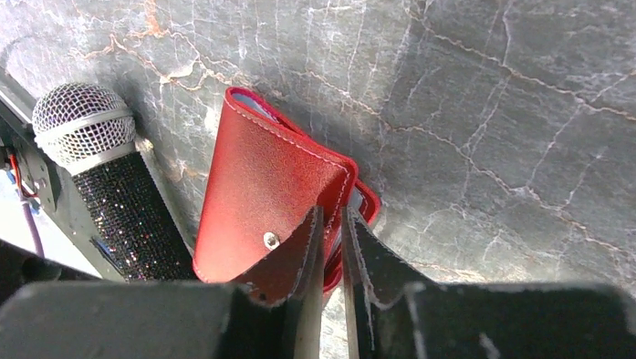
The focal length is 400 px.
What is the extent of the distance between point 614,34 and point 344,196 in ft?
0.300

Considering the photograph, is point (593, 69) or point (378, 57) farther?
point (378, 57)

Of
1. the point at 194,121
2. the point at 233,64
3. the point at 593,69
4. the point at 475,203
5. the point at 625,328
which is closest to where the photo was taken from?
the point at 625,328

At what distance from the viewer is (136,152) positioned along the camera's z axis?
24.2 cm

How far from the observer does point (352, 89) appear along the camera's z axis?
141mm

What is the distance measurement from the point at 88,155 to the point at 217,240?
3.56 inches

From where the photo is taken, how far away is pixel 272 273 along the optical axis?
0.084m

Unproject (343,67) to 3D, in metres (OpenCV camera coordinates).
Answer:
(0.009, -0.040, 0.140)

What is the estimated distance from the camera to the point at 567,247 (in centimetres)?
11.4

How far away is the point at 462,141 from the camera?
0.403 ft

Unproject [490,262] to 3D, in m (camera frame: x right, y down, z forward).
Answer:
(0.059, 0.029, 0.132)

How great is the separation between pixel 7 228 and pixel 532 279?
72.5 cm

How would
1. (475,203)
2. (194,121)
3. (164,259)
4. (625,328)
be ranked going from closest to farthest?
(625,328) < (475,203) < (194,121) < (164,259)

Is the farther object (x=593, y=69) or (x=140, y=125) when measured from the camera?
(x=140, y=125)

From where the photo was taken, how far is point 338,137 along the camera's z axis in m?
0.153

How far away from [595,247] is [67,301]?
12.6 cm

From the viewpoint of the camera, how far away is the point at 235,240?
7.35 inches

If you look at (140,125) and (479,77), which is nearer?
(479,77)

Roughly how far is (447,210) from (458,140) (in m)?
0.026

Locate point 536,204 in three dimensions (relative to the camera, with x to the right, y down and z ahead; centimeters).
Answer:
(6.6, 0.8, 11.6)

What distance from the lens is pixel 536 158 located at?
111 millimetres

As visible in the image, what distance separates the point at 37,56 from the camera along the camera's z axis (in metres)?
0.310

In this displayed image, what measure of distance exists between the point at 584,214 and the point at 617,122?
0.091ft
